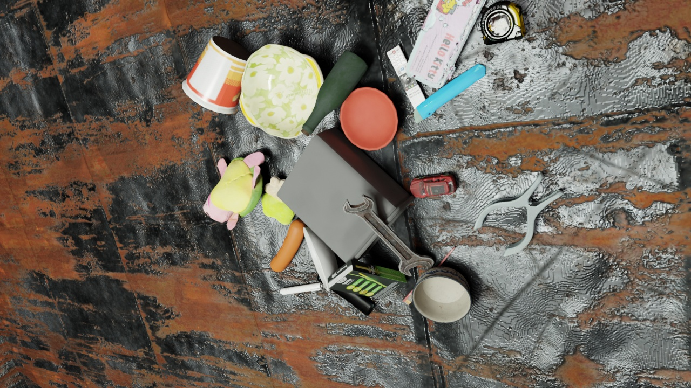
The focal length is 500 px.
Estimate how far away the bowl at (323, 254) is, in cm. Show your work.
Opposite edges: (304, 227), (328, 290)
Actual size ~ 14.8 cm
Apparent size = sqrt((328 - 304)**2 + (290 - 227)**2) = 67 px
Distance = focal length * actual size / apparent size = 500 * 14.8 / 67 = 110.4 cm
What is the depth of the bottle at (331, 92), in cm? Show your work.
Opposite edges: (358, 55), (305, 135)
Actual size ~ 18.0 cm
Apparent size = sqrt((358 - 305)**2 + (135 - 55)**2) = 96 px
Distance = focal length * actual size / apparent size = 500 * 18.0 / 96 = 93.8 cm
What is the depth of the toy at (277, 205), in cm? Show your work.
Opposite edges: (272, 177), (287, 225)
Actual size ~ 11.5 cm
Apparent size = sqrt((287 - 272)**2 + (225 - 177)**2) = 50 px
Distance = focal length * actual size / apparent size = 500 * 11.5 / 50 = 115.0 cm
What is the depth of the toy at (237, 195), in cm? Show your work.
Opposite edges: (256, 151), (229, 229)
Actual size ~ 19.3 cm
Apparent size = sqrt((256 - 229)**2 + (229 - 151)**2) = 83 px
Distance = focal length * actual size / apparent size = 500 * 19.3 / 83 = 116.3 cm
